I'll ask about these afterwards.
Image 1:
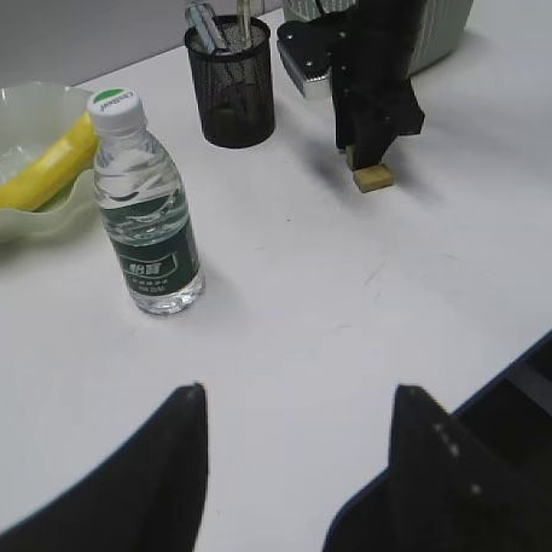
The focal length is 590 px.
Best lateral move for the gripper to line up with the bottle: left.
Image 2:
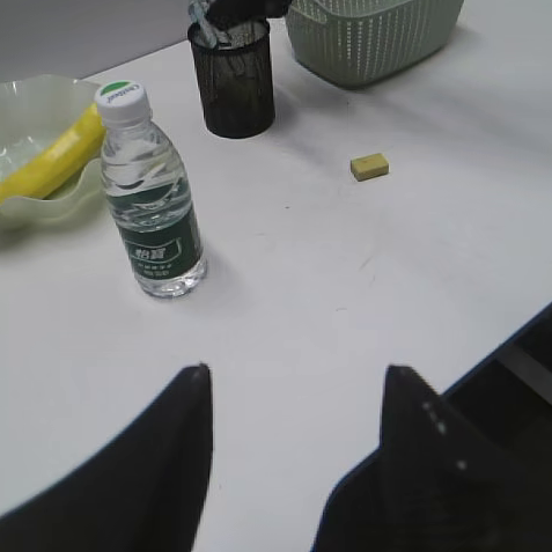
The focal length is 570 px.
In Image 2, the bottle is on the left.
